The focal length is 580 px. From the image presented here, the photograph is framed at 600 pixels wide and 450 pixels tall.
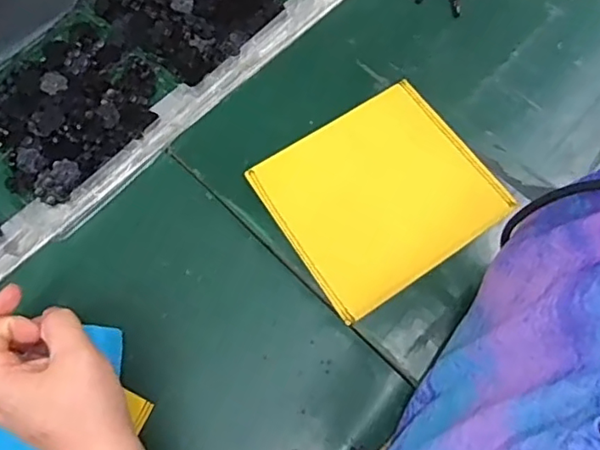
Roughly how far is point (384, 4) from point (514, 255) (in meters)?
0.318

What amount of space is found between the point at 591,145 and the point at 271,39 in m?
0.300

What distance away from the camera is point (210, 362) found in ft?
1.451

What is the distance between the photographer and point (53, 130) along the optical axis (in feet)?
1.571

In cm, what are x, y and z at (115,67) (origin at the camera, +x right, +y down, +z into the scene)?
(-16.9, -14.5, 52.0)

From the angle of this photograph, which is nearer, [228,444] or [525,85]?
[228,444]

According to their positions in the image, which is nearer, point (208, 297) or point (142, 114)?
point (208, 297)

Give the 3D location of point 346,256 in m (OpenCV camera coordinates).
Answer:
(0.037, 0.024, 0.464)

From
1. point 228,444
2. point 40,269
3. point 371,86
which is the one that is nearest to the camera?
point 228,444

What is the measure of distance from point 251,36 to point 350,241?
22.2cm

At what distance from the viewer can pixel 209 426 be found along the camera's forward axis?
0.426 metres

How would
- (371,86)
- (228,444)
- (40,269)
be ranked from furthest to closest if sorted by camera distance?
1. (371,86)
2. (40,269)
3. (228,444)

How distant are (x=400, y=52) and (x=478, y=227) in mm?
184

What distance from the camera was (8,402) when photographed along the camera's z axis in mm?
347

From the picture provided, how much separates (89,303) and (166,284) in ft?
0.201

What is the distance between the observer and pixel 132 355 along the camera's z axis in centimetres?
44.6

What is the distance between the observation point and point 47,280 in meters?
0.465

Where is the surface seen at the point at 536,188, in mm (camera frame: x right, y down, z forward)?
(197, -31, 477)

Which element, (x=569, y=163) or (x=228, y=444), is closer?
(x=228, y=444)

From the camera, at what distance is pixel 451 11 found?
54.2cm

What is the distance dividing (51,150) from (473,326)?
1.161ft

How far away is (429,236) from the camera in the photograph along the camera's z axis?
0.469m

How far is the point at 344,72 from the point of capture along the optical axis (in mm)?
526
